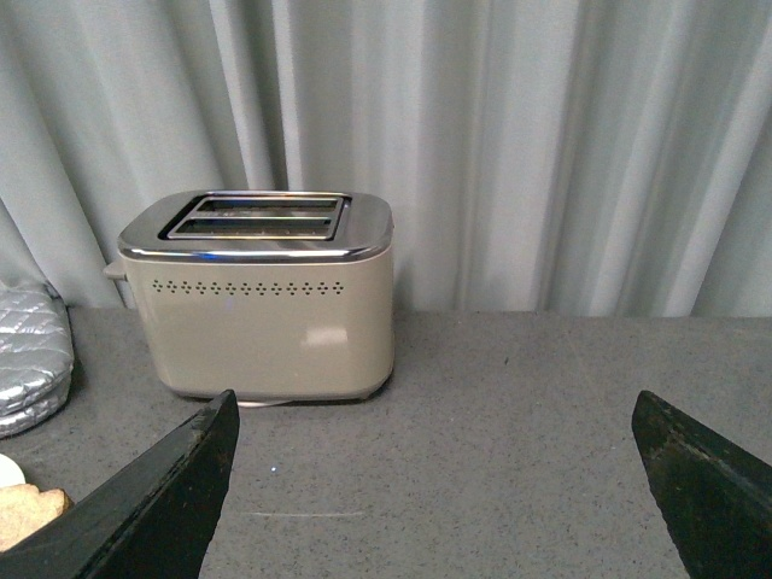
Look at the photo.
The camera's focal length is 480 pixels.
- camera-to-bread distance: 37cm.
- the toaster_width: 24cm.
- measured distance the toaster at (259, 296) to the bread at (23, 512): 25cm.
